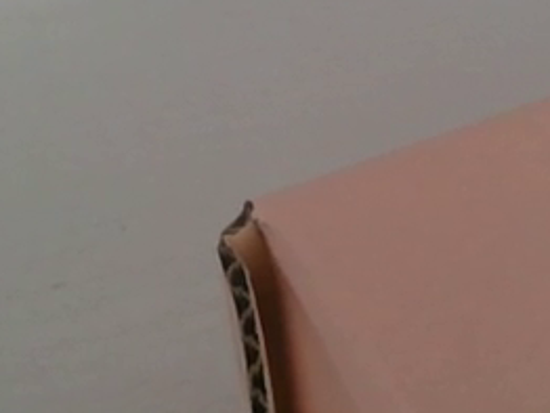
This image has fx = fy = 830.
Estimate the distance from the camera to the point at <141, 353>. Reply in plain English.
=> That's 6.1 in.
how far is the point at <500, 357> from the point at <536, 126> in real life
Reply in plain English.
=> Approximately 1.1 in.
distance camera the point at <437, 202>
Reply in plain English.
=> The depth is 3.0 in.
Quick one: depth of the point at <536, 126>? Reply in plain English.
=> Approximately 3.3 in.
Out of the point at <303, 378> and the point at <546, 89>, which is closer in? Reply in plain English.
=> That would be the point at <303, 378>.
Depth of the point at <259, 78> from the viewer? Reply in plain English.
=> It's about 6.9 in away.
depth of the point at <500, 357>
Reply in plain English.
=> It's about 2.6 in away.
